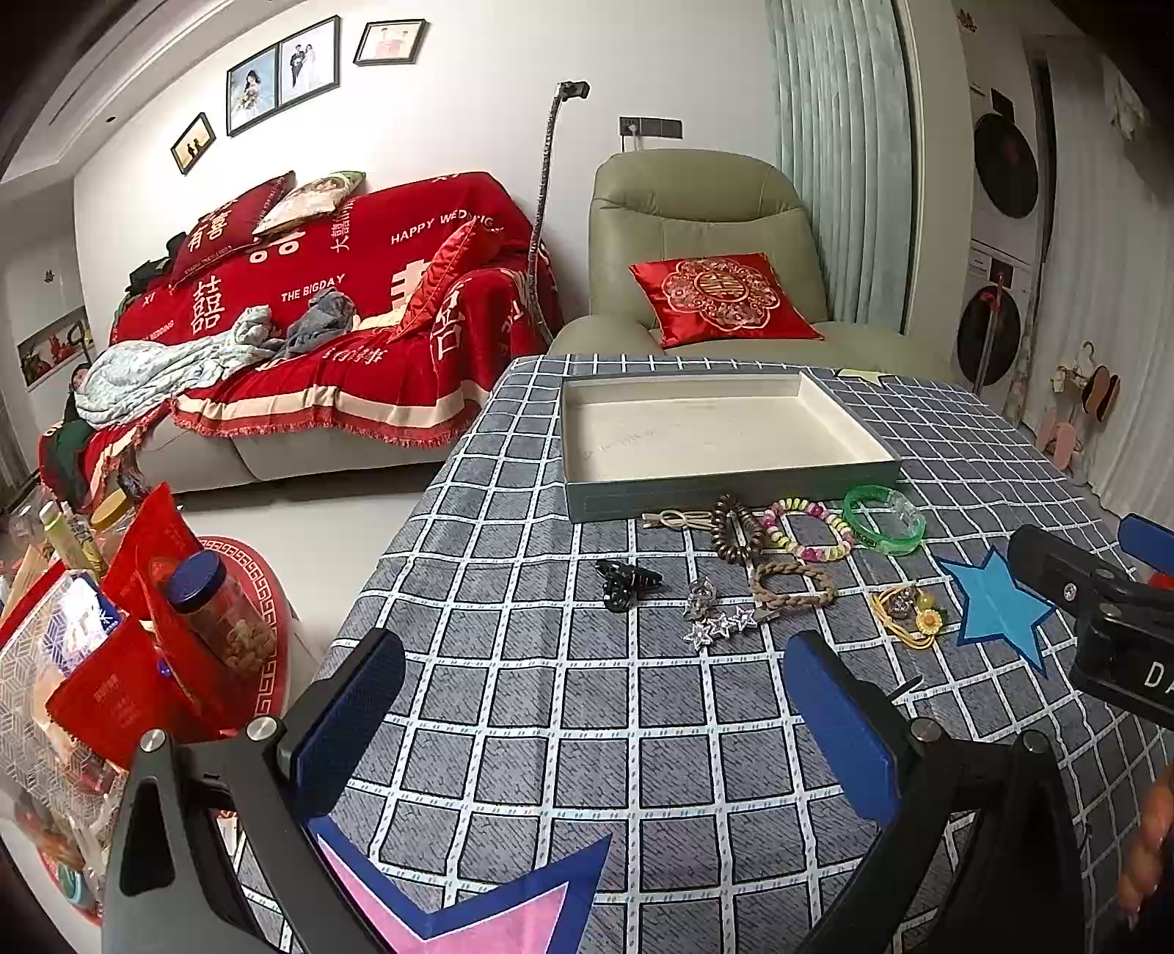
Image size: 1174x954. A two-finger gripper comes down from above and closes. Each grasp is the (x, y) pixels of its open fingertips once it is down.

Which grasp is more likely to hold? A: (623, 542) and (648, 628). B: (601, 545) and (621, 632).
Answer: A

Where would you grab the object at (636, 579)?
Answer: [[579, 591], [685, 580]]

